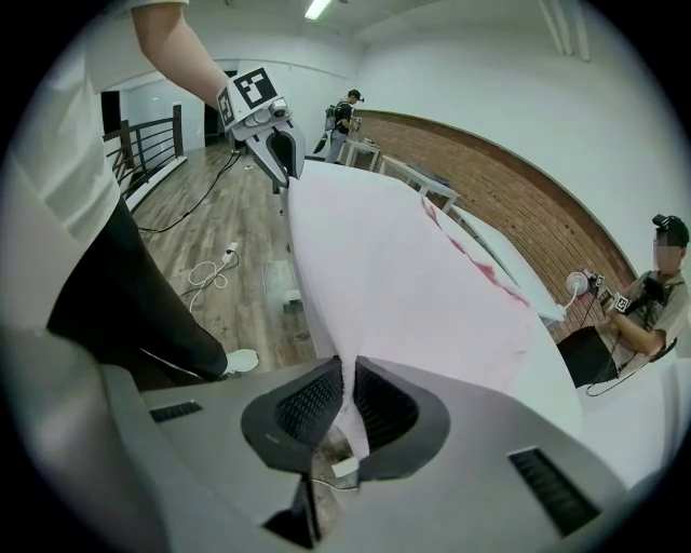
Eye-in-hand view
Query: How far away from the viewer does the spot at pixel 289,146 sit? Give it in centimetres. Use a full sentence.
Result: In this image, the depth of the spot at pixel 289,146 is roughly 23.0 centimetres.
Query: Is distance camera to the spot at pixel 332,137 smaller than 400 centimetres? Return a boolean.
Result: true
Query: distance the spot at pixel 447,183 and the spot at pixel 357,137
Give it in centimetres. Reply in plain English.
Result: Straight-line distance, the spot at pixel 447,183 to the spot at pixel 357,137: 226.5 centimetres.
